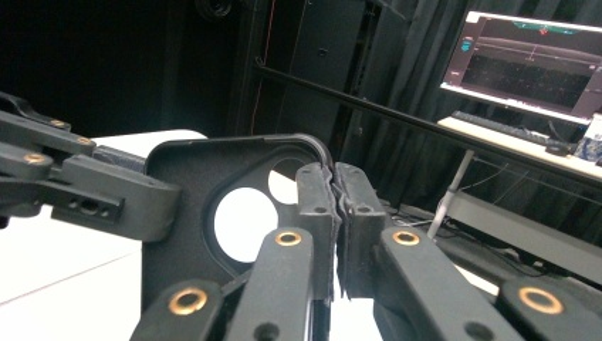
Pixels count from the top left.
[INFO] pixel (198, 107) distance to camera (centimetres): 135.1
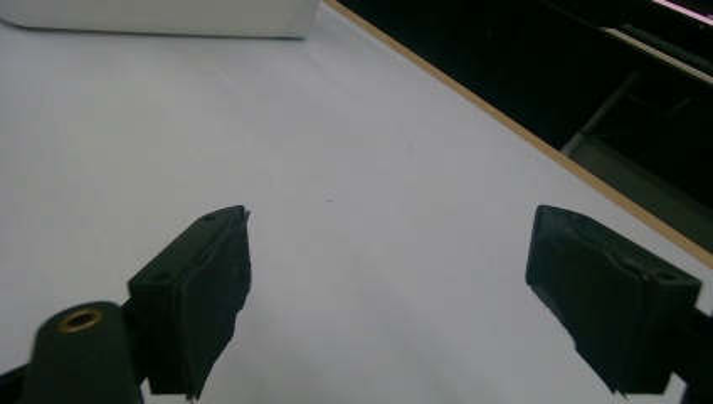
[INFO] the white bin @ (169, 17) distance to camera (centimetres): 29.8
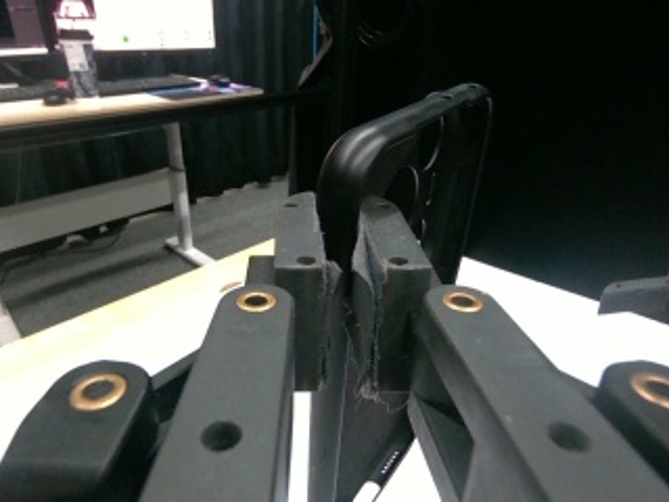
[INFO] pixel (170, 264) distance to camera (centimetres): 188.8
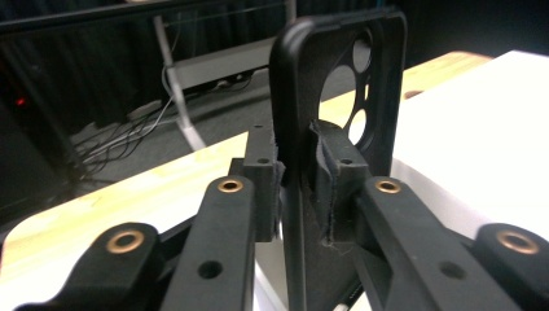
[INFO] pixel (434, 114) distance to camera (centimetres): 37.1
